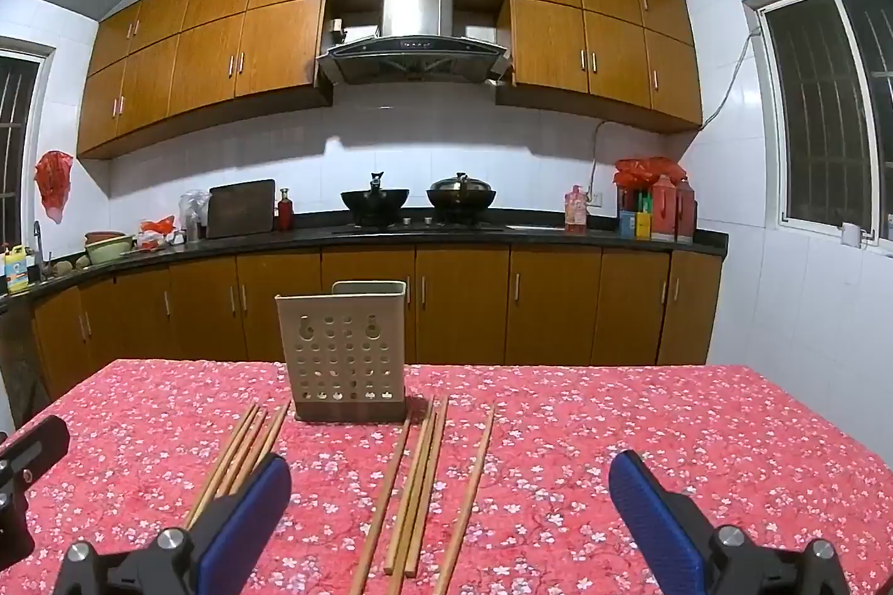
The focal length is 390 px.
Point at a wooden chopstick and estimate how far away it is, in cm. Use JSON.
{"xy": [440, 590], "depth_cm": 21.1}
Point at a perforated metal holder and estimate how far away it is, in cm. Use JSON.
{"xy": [343, 341], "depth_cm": 38.1}
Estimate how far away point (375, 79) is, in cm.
162.3
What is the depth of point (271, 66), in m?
1.277
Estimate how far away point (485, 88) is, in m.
1.751
